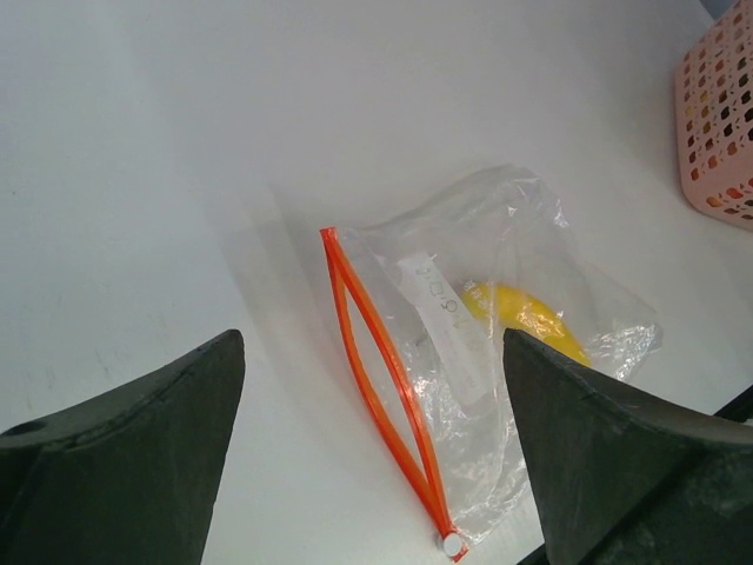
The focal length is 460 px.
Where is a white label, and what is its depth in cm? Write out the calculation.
Pixel: (459, 338)
Edge pixels: (414, 256), (485, 393)
Span in the image = √((485 − 414)² + (393 − 256)²) = 154 px
True span ≈ 11.4 cm
Distance from the camera = focal length × true span ÷ span in the image = 460 × 11.4 ÷ 154 = 34.1 cm
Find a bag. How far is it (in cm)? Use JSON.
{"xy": [482, 261], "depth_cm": 42.3}
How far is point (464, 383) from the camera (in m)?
0.337
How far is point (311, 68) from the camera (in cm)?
45.1
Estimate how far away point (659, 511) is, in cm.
6.6
